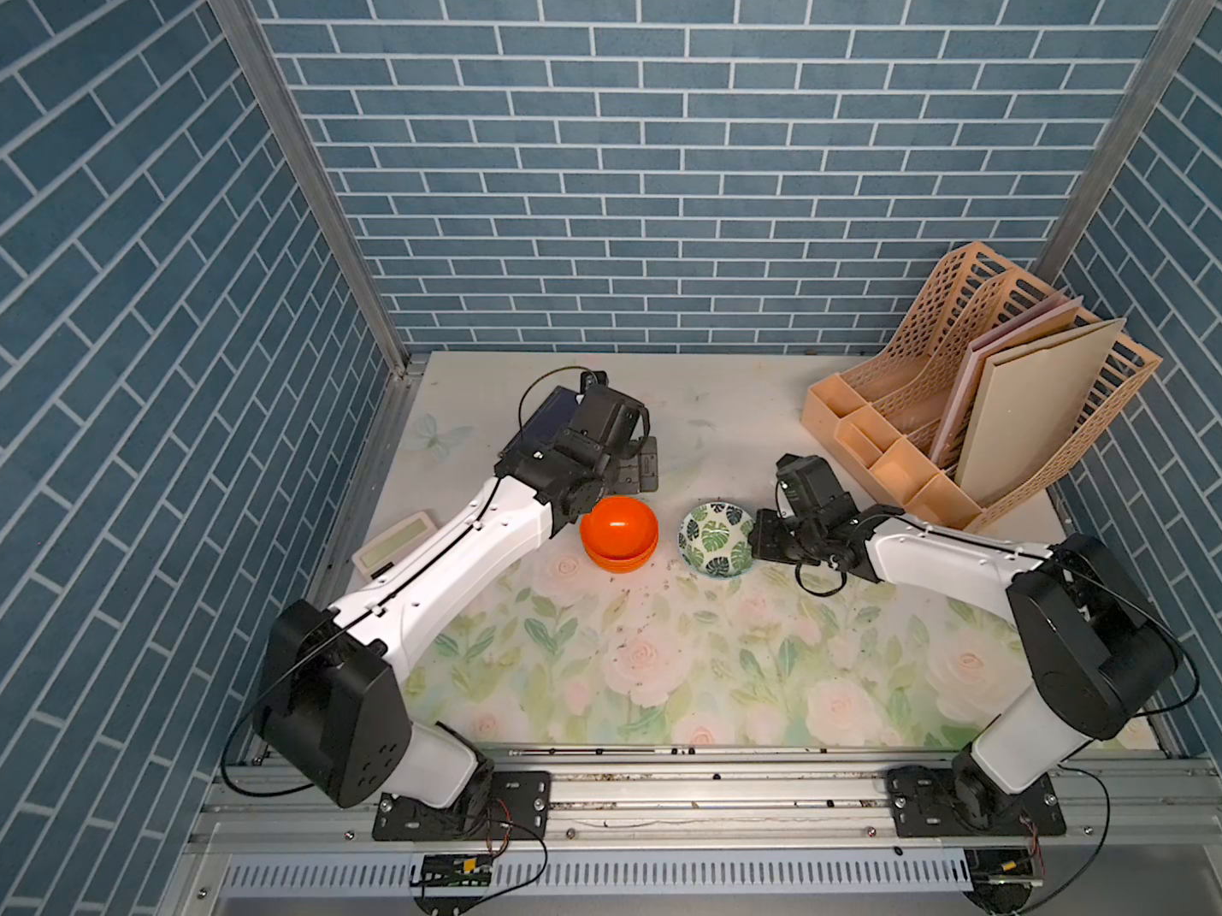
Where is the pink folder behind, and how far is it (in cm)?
(948, 441), 94.0 cm
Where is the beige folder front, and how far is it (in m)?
(1031, 397), 0.965 m
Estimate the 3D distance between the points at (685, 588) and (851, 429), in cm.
38.0
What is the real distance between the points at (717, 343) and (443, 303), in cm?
52.6
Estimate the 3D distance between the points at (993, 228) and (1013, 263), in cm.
9.3
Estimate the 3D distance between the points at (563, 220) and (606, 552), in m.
0.542
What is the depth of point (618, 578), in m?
0.940
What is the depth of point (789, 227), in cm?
104.9
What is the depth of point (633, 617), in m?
0.904
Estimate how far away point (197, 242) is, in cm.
73.7
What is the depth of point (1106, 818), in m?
0.691
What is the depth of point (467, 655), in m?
0.870
